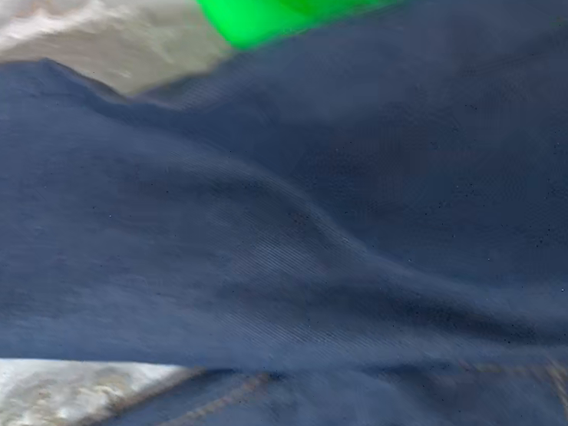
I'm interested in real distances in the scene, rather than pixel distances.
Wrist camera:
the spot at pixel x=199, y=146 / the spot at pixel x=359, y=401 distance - 11.5 centimeters
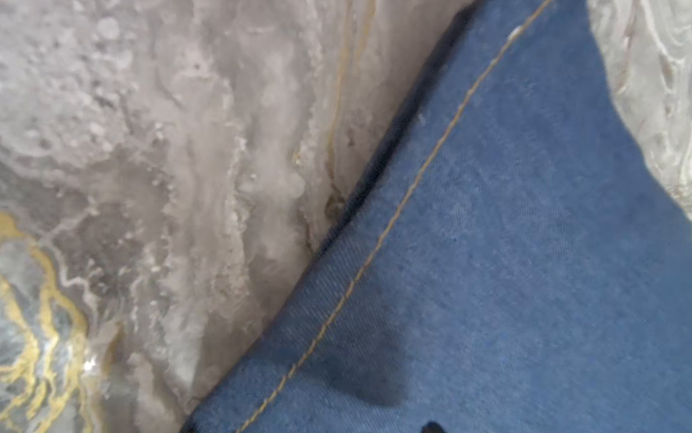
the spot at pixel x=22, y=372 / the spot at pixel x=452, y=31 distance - 13.6 centimeters
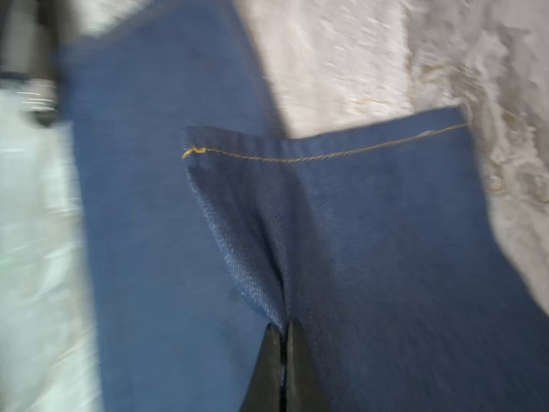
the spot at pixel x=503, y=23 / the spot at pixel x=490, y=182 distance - 9.2 centimeters
